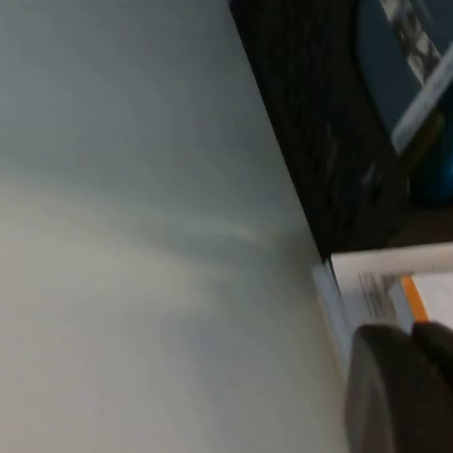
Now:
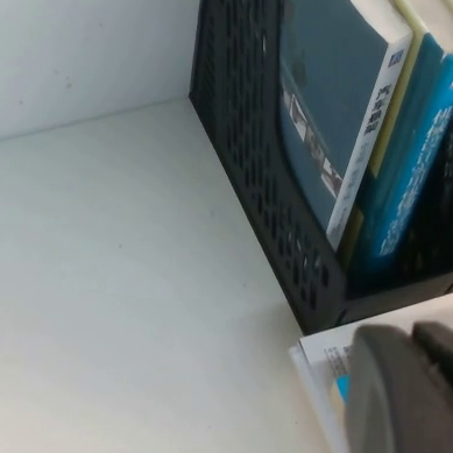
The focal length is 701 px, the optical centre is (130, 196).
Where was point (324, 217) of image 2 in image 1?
[392, 118]
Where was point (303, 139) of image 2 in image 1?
[390, 18]
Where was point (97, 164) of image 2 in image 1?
[116, 51]
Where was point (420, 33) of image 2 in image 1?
out of view
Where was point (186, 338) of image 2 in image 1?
[192, 247]
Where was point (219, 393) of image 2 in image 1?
[222, 311]
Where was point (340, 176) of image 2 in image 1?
[440, 54]
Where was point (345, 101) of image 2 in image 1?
out of view
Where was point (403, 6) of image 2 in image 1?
out of view
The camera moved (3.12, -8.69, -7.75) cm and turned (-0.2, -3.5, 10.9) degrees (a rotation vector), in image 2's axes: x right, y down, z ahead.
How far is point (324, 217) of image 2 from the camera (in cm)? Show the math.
In image 1: (392, 118)
Lens distortion: small
Without the rotation = (392, 118) rotated by (0.2, 3.5, -10.9) degrees = (421, 60)
Parallax in y = 60 - 217 = -157 px
Pixels from centre = 60 - 196 = -136 px
Depth = (focal length * move down - pixels from centre * move ahead) / parallax = (701 * (-8.69) - (-136) * (-7.75)) / (-157) = (-6091.69 - 1054) / (-157) = -7145.69 / (-157) = 45.5 cm
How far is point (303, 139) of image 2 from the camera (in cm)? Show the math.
In image 1: (390, 18)
Lens distortion: small
Without the rotation = (390, 18) rotated by (0.2, 3.5, -10.9) degrees = (400, -40)
Parallax in y = -40 - 139 = -179 px
Pixels from centre = -40 - 196 = -236 px
Depth = (focal length * move down - pixels from centre * move ahead) / parallax = (701 * (-8.69) - (-236) * (-7.75)) / (-179) = (-6091.69 - 1829) / (-179) = -7920.69 / (-179) = 44.2 cm
